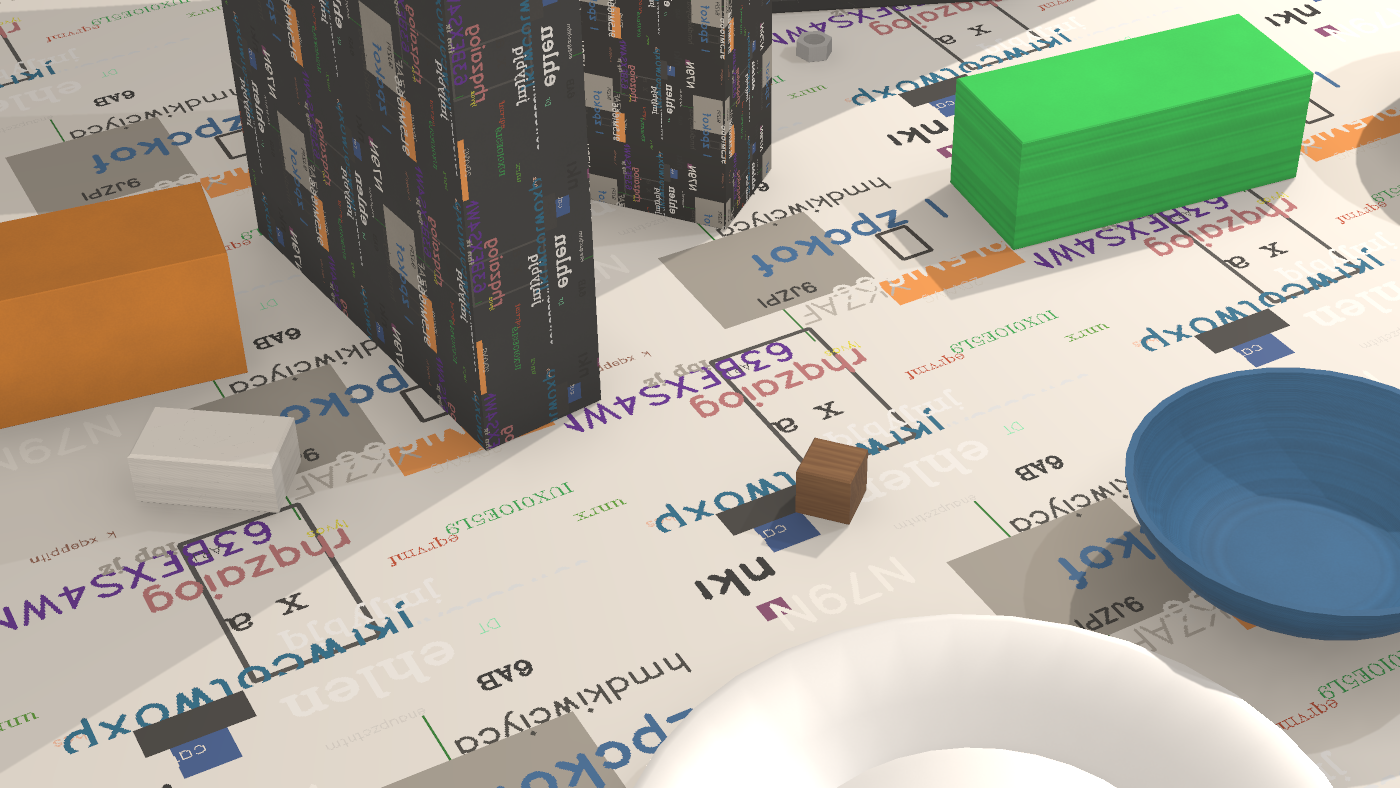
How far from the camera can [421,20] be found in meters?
0.796

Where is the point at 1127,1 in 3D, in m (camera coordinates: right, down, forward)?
(0.223, -0.205, 1.183)

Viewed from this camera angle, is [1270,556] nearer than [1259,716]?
No

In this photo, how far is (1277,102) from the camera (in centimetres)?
101.4

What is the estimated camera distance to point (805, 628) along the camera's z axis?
32.16 inches

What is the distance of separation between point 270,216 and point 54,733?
29.8cm

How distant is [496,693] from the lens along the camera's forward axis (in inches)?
31.24

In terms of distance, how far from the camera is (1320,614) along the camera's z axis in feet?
2.496

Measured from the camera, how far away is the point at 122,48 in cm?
116.0

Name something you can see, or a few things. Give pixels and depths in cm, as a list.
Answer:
- block (1128, 129): 98.9 cm

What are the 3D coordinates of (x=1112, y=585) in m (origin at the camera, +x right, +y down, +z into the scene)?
(0.151, 0.070, 0.832)

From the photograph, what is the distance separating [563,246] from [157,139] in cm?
31.2

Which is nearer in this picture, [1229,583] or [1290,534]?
[1229,583]

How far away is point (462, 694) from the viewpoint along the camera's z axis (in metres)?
0.793

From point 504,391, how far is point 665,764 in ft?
0.657

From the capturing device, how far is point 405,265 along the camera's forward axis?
89.4 centimetres

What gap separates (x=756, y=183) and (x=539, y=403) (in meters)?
0.195
